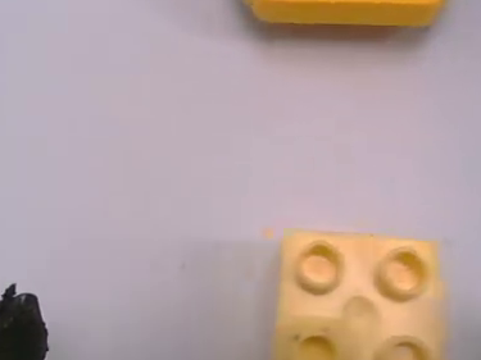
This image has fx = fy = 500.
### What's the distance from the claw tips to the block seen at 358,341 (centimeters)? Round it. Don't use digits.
Two centimetres

